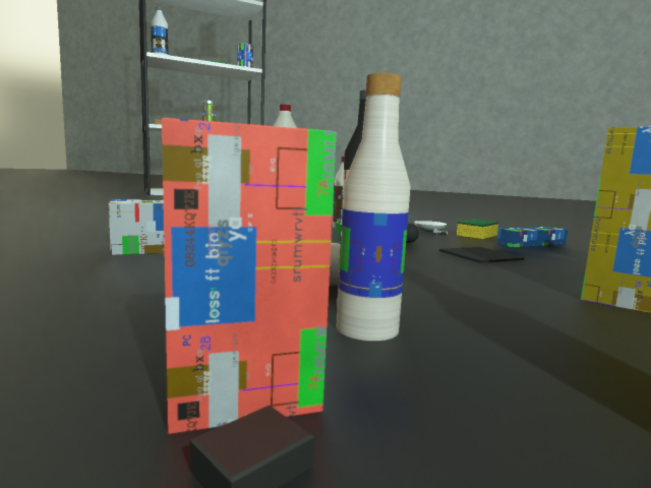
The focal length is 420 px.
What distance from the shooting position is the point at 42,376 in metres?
0.29

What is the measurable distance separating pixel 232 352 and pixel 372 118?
229 mm

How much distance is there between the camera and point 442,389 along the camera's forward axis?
298 millimetres

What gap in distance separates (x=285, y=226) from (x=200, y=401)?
0.11m

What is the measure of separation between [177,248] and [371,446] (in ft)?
0.49

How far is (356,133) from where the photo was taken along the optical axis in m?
0.81

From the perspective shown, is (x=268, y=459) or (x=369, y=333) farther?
(x=369, y=333)

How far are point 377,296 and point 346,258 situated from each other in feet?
0.14

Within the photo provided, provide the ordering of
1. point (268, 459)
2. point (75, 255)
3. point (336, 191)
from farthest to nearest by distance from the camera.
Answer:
point (336, 191)
point (75, 255)
point (268, 459)

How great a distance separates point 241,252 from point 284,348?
6.3 centimetres

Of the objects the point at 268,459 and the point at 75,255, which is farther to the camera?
the point at 75,255

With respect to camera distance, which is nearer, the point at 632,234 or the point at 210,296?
the point at 210,296

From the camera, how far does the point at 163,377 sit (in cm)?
29.6

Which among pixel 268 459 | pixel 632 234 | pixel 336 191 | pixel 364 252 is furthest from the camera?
pixel 336 191

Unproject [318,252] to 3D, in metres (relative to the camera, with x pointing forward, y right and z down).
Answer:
(0.243, -0.004, 0.005)

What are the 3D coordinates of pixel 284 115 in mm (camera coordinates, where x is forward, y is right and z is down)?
(1106, -108, -338)

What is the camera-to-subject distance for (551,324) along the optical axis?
1.448ft

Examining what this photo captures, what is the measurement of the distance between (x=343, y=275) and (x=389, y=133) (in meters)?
0.13

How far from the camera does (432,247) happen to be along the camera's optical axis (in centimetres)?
87.1

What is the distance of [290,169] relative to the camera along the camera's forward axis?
22.9 centimetres

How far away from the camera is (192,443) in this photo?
20.2 cm

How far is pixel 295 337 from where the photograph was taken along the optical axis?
24.8 cm

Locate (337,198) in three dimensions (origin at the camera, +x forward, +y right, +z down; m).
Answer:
(1.075, 0.030, -0.115)
